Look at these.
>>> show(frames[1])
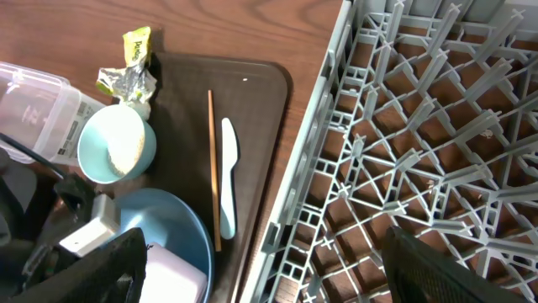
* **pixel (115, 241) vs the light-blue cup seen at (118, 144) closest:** pixel (115, 241)
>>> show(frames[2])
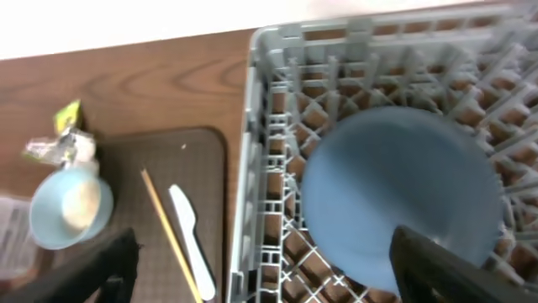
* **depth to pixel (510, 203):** 33.3 cm
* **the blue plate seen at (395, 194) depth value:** 25.0 cm
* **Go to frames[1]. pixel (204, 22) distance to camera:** 48.1 cm
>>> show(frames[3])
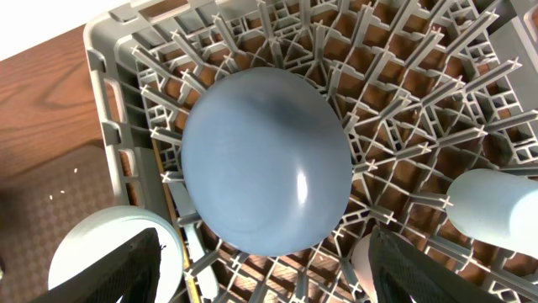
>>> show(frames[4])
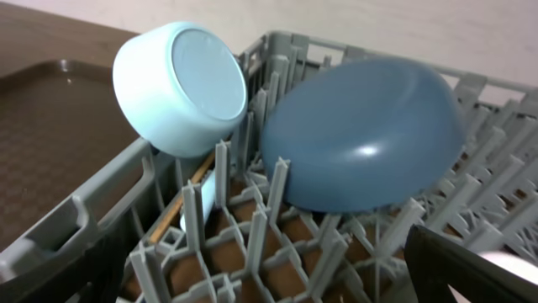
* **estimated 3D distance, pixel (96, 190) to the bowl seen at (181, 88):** 8.8 cm
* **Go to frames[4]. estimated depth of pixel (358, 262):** 25.0 cm
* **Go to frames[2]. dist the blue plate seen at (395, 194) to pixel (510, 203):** 20.2 cm
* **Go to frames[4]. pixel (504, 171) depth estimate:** 27.2 cm
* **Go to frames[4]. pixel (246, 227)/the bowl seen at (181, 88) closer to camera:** the bowl seen at (181, 88)
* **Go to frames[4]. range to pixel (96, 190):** 17.4 cm
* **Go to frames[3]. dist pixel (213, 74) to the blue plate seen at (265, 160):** 21.5 cm
